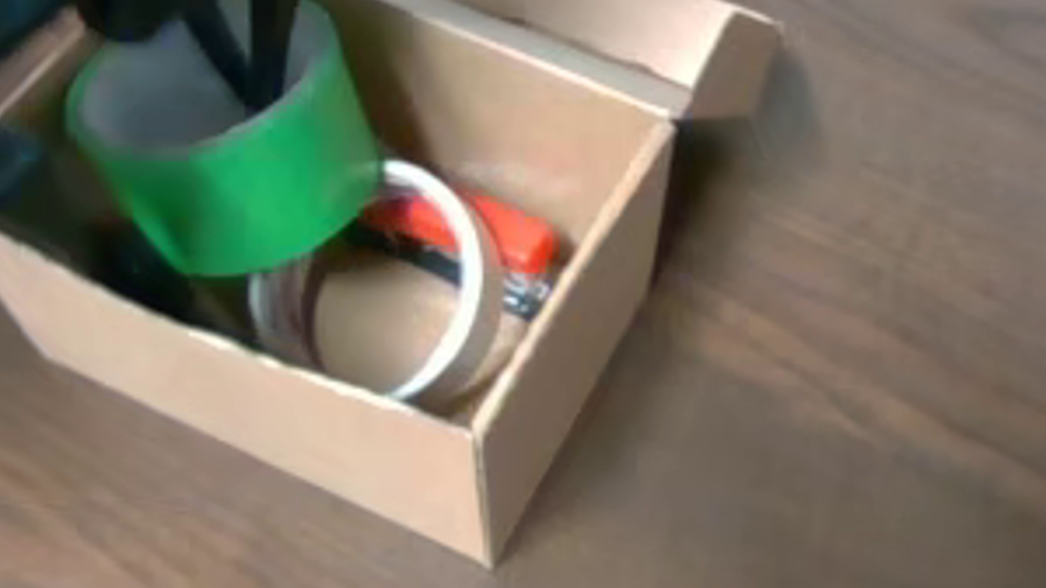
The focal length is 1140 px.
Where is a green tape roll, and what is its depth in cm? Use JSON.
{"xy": [236, 187], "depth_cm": 33.8}
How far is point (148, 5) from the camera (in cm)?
26.9
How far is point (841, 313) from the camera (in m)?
0.461
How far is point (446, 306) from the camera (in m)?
0.445
